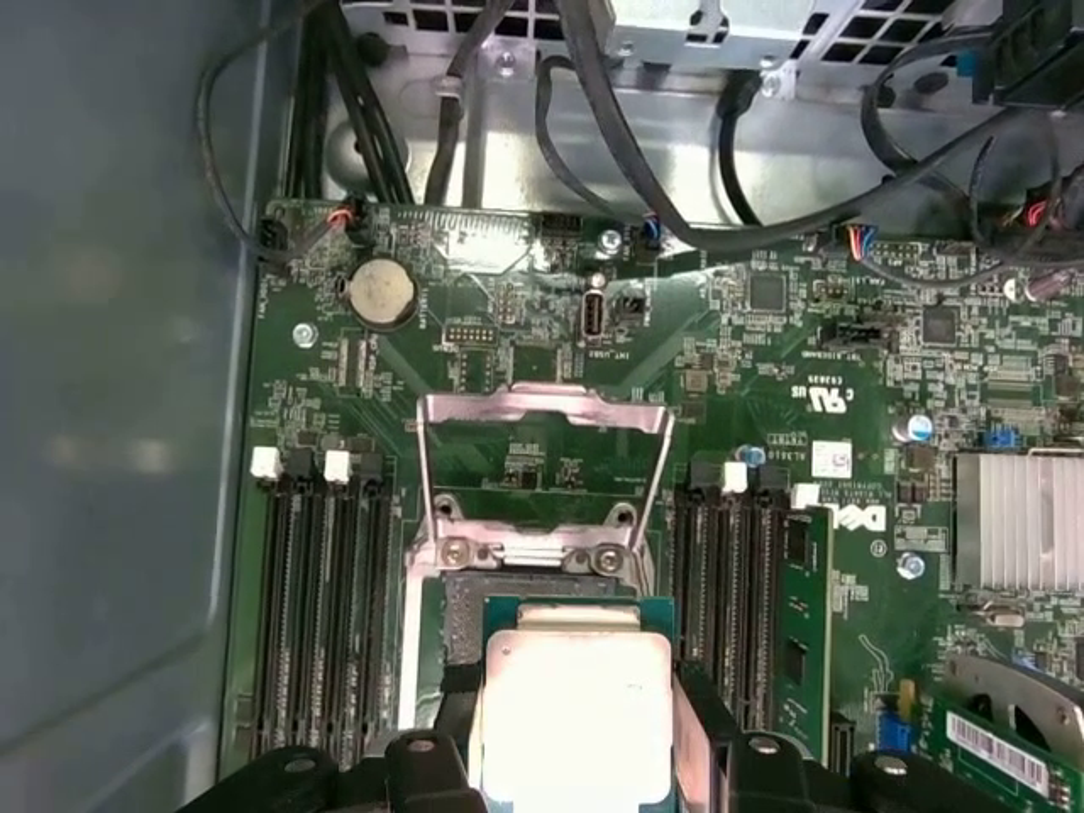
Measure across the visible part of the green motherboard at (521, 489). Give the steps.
True size ≈ 22.5 cm
Opposite edges: (243, 489), (956, 489)
Size in pixels = 956 − 243 = 713 px
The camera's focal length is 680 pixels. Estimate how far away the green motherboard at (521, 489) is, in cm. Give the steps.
Distance = focal length × true size / size in pixels = 680 × 22.5 / 713 = 21.5 cm
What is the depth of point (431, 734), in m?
0.109
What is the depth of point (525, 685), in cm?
14.9
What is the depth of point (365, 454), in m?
0.192
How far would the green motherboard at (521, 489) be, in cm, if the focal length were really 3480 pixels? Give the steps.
Distance = focal length × true size / size in pixels = 3480 × 22.5 / 713 = 109.8 cm
